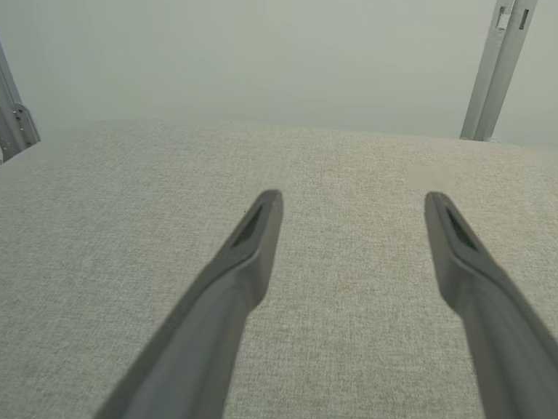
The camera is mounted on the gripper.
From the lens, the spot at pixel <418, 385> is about 18.3cm away.
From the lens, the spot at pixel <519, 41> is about 57.9cm away.
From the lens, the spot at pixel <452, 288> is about 7.8cm away.
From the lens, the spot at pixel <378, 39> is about 62.7cm away.
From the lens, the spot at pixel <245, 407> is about 18.5cm away.
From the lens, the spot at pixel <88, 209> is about 31.4cm away.
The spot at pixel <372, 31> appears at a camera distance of 62.0cm.
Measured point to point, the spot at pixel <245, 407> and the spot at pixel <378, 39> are 64.2cm apart.
